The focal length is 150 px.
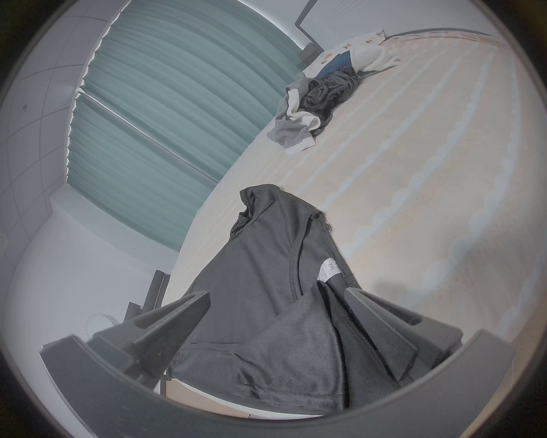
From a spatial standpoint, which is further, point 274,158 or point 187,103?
point 187,103

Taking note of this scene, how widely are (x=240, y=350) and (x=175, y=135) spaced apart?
185.0 cm

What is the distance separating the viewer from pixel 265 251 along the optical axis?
249 mm

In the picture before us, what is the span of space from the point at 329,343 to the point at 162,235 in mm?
2755

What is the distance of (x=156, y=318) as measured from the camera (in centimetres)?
4.9

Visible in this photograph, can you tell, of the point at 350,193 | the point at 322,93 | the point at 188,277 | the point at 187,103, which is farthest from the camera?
the point at 187,103

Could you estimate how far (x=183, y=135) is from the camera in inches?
51.01

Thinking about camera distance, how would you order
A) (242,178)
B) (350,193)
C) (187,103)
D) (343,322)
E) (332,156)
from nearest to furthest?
(343,322), (350,193), (332,156), (242,178), (187,103)

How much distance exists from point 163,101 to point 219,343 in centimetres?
192.2

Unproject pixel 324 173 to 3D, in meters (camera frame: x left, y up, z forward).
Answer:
(-0.089, 0.078, 0.243)

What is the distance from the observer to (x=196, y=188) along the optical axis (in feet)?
5.603

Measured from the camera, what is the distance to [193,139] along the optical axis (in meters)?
1.346

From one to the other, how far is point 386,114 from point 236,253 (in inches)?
16.10

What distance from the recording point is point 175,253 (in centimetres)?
232.0

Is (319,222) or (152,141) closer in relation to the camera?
(319,222)

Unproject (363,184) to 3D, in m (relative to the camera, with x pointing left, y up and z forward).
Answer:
(-0.116, 0.044, 0.170)

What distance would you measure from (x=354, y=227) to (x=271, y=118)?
1586 mm

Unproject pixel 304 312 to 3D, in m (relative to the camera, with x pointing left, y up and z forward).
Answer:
(-0.032, -0.096, 0.135)

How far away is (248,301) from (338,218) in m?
0.181

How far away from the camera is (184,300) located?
70 mm

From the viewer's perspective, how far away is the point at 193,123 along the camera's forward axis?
124.5 centimetres

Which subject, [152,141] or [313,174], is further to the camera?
[152,141]

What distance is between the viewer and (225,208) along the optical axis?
2.092 ft
